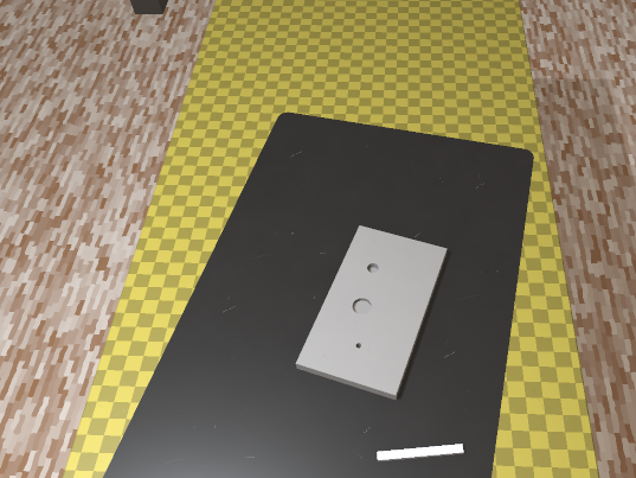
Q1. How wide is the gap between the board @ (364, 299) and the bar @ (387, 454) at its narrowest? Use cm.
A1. ~5.4 centimeters

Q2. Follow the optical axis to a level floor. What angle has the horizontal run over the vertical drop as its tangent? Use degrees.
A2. ~38 degrees

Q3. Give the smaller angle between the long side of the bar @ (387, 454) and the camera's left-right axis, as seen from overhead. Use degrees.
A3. ~2 degrees

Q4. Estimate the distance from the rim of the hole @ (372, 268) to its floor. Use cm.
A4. ~0.8 centimeters

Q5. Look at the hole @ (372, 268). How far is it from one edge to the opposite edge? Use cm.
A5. ~1.4 centimeters

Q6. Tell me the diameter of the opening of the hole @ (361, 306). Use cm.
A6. ~2.2 centimeters

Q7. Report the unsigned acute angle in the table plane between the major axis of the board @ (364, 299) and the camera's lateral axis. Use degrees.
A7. ~68 degrees

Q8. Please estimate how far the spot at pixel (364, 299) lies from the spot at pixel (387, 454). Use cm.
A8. ~18.1 centimeters

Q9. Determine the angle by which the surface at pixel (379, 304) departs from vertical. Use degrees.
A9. ~90 degrees

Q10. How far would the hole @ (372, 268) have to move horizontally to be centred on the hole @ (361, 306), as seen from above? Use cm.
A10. ~5.4 centimeters

